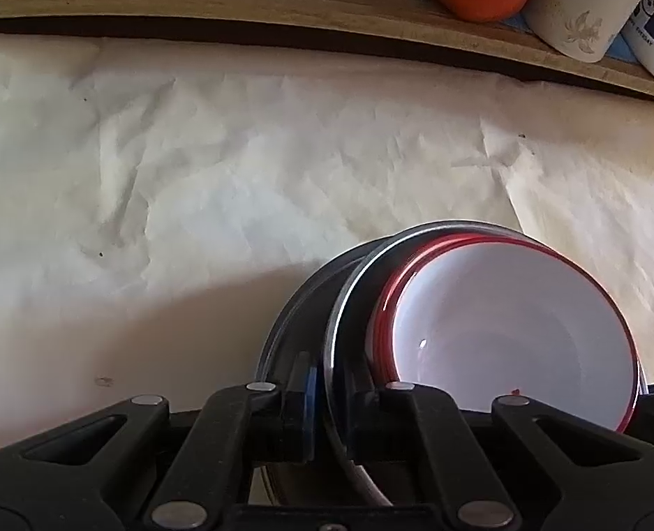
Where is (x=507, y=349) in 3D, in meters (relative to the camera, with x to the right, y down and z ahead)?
(0.061, 0.029, 0.167)

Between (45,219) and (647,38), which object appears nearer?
(45,219)

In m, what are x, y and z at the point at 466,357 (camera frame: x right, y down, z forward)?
(0.046, 0.030, 0.165)

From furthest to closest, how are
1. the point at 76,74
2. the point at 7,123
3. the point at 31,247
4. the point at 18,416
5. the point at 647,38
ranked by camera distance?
the point at 647,38, the point at 76,74, the point at 7,123, the point at 31,247, the point at 18,416

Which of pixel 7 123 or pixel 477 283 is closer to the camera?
pixel 477 283

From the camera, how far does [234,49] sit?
0.978 feet

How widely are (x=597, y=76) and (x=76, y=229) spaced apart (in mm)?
338

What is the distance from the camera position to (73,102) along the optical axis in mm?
262

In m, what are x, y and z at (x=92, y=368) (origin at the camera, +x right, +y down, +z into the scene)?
(-0.090, 0.040, 0.185)

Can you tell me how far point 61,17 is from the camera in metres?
0.25

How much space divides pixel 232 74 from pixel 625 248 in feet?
0.89

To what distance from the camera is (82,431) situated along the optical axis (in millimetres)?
85

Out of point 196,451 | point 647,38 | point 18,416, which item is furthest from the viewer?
point 647,38

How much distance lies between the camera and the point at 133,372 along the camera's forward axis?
189mm

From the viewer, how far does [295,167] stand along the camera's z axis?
10.75 inches

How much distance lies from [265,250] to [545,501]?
7.32 inches

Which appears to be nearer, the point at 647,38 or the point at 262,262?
the point at 262,262

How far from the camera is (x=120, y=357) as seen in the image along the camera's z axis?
0.19 meters

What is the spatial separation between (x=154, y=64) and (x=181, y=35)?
0.02 meters

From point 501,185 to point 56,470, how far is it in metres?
0.29

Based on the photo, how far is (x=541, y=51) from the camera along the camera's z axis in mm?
291

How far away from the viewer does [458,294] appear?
16.8 cm
